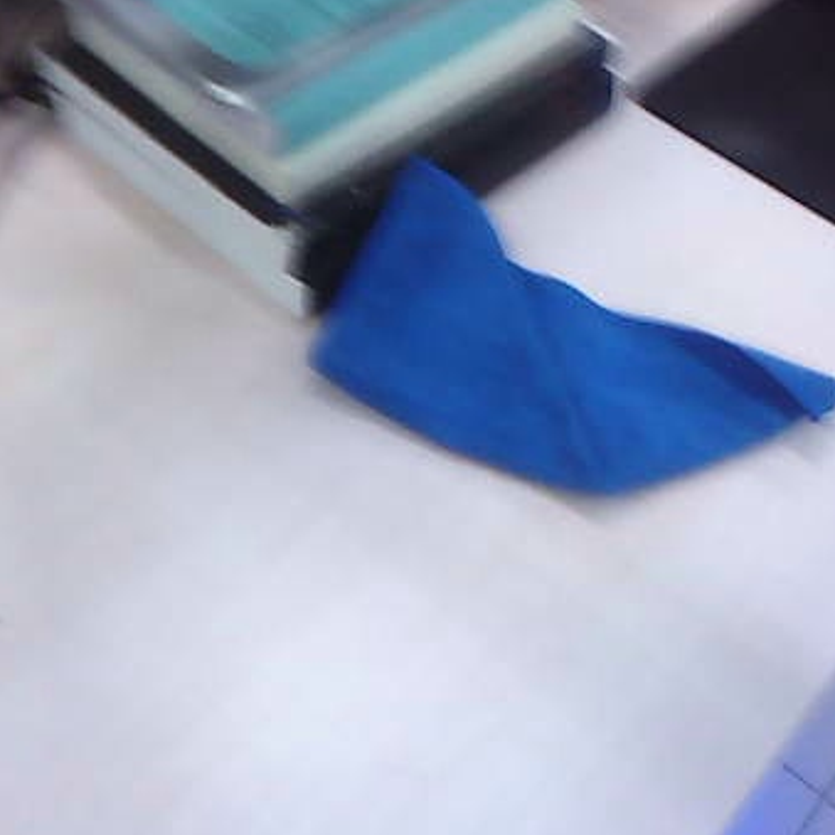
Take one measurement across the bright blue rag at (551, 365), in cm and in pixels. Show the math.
Actual span ≈ 22.1 cm
Edges: (355, 261), (725, 457)
Span in pixels = √((725 - 355)² + (457 - 261)²) = 419 px
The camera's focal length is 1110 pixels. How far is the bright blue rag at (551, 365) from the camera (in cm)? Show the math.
Depth = focal length · actual span / span in pixels = 1110 · 22.1 / 419 = 58.5 cm
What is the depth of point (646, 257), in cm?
67.6
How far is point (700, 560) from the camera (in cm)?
55.4
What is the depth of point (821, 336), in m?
0.656
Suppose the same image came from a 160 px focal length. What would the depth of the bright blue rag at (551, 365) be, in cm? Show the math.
Depth = focal length · actual span / span in pixels = 160 · 22.1 / 419 = 8.4 cm
